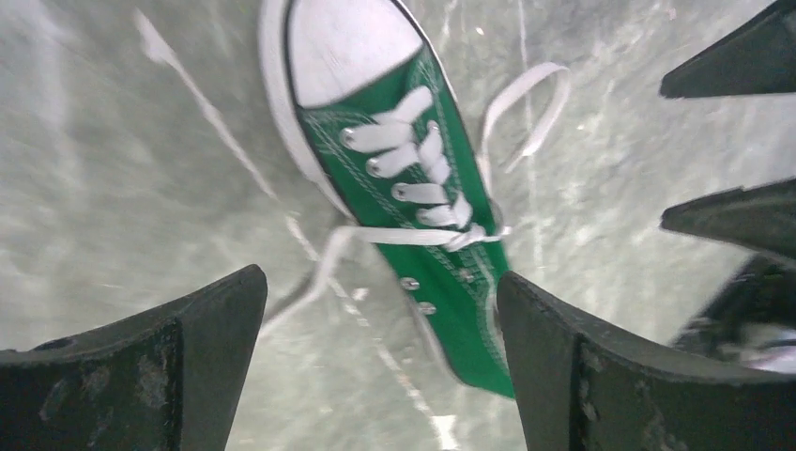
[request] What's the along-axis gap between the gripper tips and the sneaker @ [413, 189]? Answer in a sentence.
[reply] The sneaker @ [413, 189] lies ahead of the gripper tips, along the gripper axis, by 5.5 centimeters.
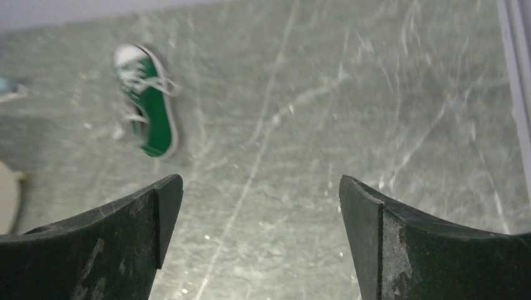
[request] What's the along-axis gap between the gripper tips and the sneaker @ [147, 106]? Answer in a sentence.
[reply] The sneaker @ [147, 106] lies ahead of the gripper tips, along the gripper axis, by 28.9 centimeters.
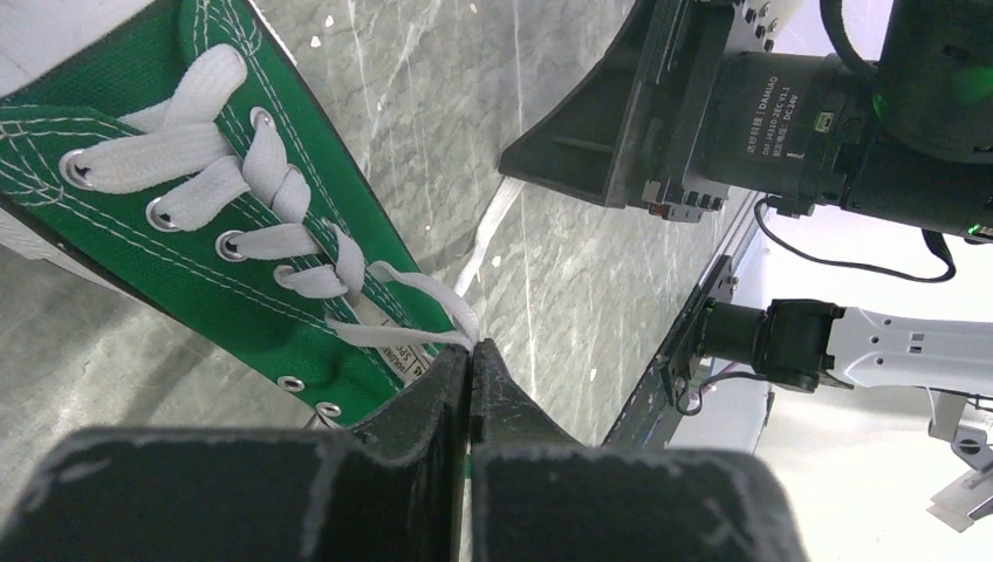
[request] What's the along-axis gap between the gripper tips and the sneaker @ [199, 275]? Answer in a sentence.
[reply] The sneaker @ [199, 275] lies ahead of the gripper tips, along the gripper axis, by 0.5 centimeters.
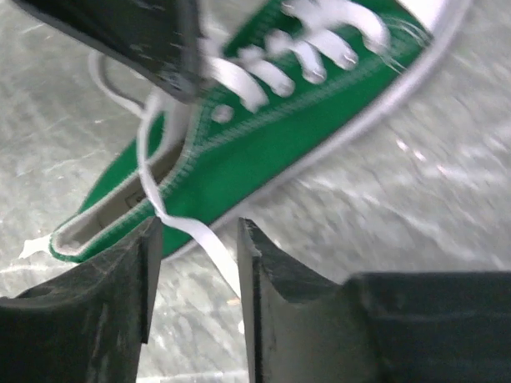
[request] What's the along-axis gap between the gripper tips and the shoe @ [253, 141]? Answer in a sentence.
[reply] The shoe @ [253, 141] lies ahead of the gripper tips, along the gripper axis, by 5.4 centimeters.
